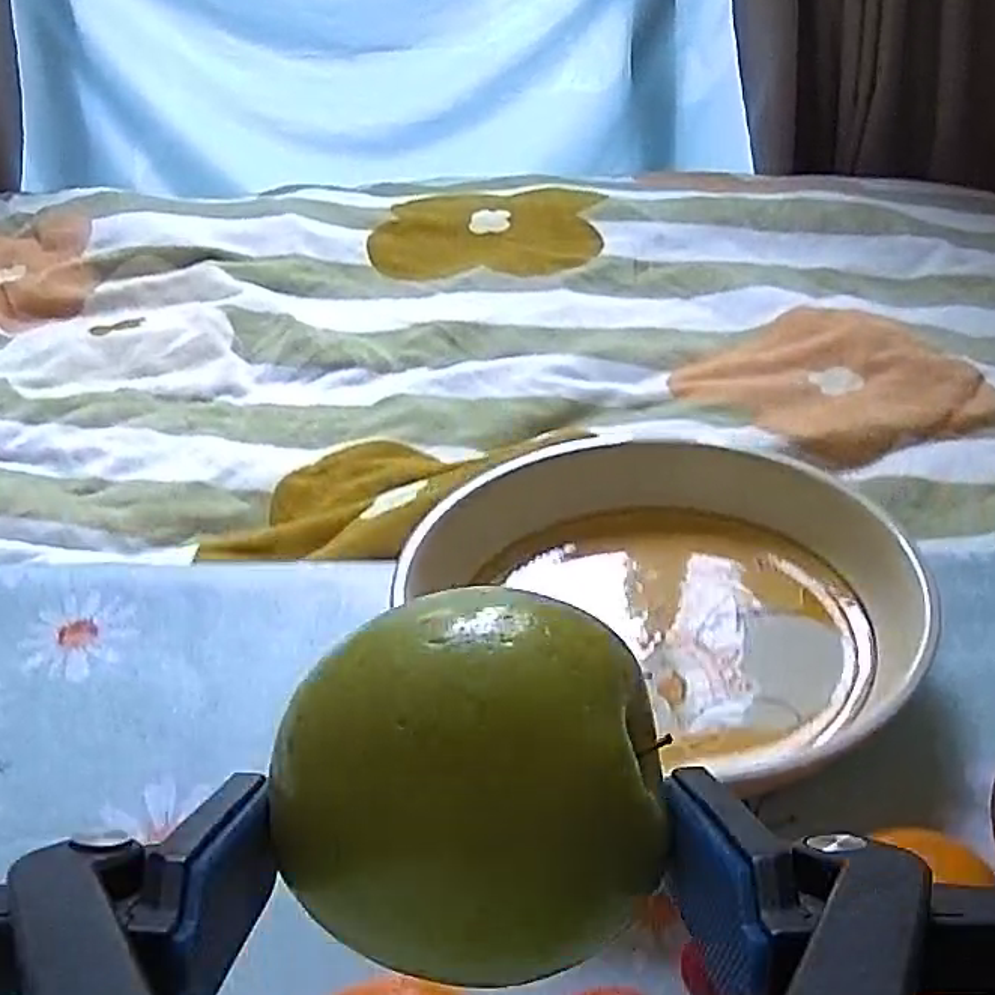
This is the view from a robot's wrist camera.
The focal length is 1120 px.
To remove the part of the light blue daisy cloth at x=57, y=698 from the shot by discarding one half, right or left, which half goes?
left
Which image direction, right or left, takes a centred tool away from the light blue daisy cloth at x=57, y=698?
right
